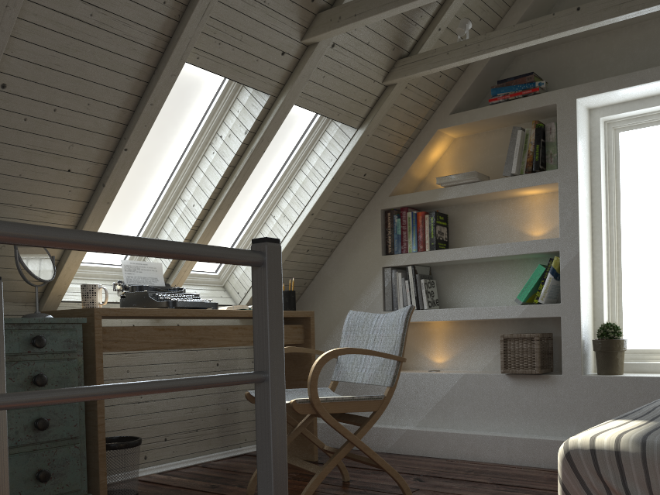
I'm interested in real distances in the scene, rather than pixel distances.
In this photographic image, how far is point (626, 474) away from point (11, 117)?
85.3 inches

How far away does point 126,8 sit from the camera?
2.39 m

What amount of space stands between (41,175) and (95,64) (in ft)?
1.53

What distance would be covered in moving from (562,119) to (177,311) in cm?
204

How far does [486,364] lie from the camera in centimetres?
370

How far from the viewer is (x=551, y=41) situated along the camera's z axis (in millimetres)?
3593

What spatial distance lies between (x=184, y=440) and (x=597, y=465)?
8.65 ft

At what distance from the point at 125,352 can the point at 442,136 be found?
2051mm

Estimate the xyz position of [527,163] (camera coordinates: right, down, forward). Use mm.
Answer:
(994, -416, 3480)

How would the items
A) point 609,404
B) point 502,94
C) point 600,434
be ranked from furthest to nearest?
1. point 502,94
2. point 609,404
3. point 600,434

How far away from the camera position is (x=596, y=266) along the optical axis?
340 cm

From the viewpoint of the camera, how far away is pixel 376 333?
2.87 m

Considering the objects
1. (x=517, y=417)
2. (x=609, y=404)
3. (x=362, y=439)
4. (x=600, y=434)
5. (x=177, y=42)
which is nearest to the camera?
(x=600, y=434)

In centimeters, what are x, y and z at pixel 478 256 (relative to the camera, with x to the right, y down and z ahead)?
(78, 4, 358)

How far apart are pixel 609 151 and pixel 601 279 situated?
655 millimetres

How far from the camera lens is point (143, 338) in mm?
2815

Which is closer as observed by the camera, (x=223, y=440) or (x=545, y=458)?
(x=545, y=458)

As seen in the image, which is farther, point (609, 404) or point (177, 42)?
point (609, 404)

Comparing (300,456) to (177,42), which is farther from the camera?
(300,456)

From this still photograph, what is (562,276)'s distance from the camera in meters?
3.29

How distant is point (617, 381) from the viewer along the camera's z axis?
121 inches

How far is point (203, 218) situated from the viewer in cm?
328

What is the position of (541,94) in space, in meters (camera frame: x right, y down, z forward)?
(1.04, -0.74, 3.46)
